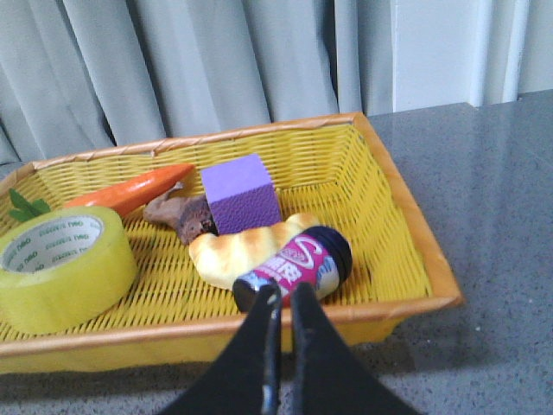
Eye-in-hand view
Compared with the fingertips, the carrot at (123, 196) sits off to the side by 157 mm left.
Relative to the jaws, the side-to-side position of the tape at (67, 265) is 160 mm left.
Along the gripper's pointing direction, the tape at (67, 265) lies ahead of the fingertips by 191 mm.
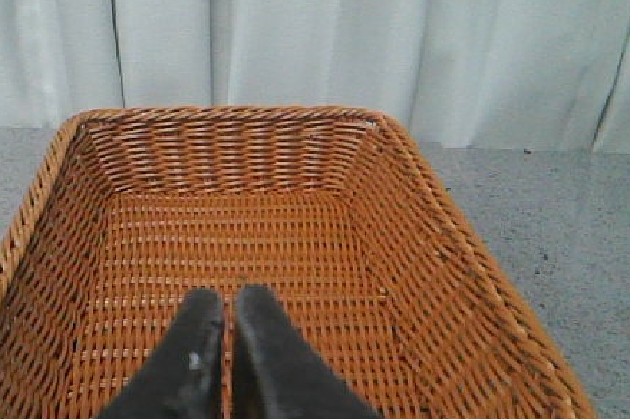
Compared with the fingertips, the brown basket at (149, 205) sits off to the side by 49 mm left.
Along the gripper's pointing direction, the brown basket at (149, 205) lies ahead of the fingertips by 363 mm.
